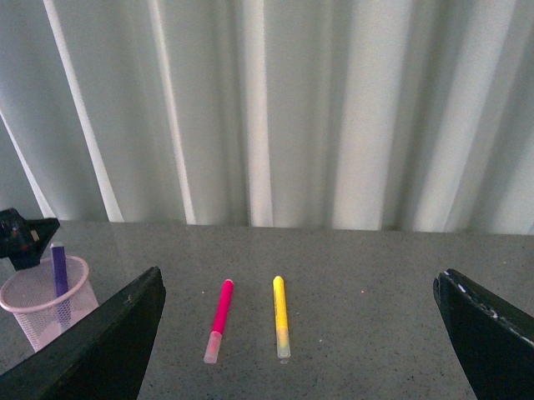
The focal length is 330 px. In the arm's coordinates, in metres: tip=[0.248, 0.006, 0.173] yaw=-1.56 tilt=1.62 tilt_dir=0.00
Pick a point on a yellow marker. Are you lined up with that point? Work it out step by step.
Yellow marker: pixel (280, 312)
Going straight down, the gripper lands: below the image
Gap right in the image ~ 0.003 m
Gap up in the image ~ 0.254 m
Image right, in the arm's axes = (cos(yaw), sin(yaw)) = (cos(-1.56), sin(-1.56)) = (0.011, -1.000)
Image up, in the arm's axes = (-sin(yaw), cos(yaw)) = (1.000, 0.011)
Move = gap right * image right + gap up * image up = 0.003 * (0.011, -1.000) + 0.254 * (1.000, 0.011) = (0.254, 0.000) m
Goal = tip + move = (0.248, 0.006) + (0.254, 0.000) = (0.502, 0.006) m
Distance to move = sqrt(0.254**2 + 0.000**2) = 0.254 m
Lined up (within 0.02 m)? 0.254 >= 0.02, so no
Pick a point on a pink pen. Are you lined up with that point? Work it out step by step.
Pink pen: pixel (218, 329)
Going straight down, the gripper lands: below the image
Gap right in the image ~ -0.080 m
Gap up in the image ~ 0.228 m
Image right, in the arm's axes = (cos(yaw), sin(yaw)) = (cos(-1.56), sin(-1.56)) = (0.011, -1.000)
Image up, in the arm's axes = (-sin(yaw), cos(yaw)) = (1.000, 0.011)
Move = gap right * image right + gap up * image up = -0.080 * (0.011, -1.000) + 0.228 * (1.000, 0.011) = (0.227, 0.083) m
Goal = tip + move = (0.248, 0.006) + (0.227, 0.083) = (0.475, 0.089) m
Distance to move = sqrt(0.227**2 + 0.083**2) = 0.242 m
Lined up (within 0.02 m)? 0.242 >= 0.02, so no
